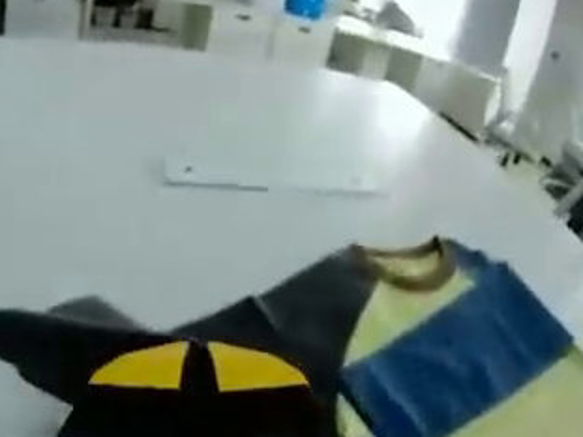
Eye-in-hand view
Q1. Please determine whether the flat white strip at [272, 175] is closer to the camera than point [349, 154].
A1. yes

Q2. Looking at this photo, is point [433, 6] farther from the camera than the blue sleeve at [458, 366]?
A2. yes

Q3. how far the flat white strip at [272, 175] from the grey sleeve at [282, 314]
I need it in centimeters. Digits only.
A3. 22.2

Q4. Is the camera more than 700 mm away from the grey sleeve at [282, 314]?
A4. no

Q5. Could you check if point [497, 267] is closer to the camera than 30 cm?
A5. no

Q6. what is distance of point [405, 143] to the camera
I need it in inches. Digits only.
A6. 28.8

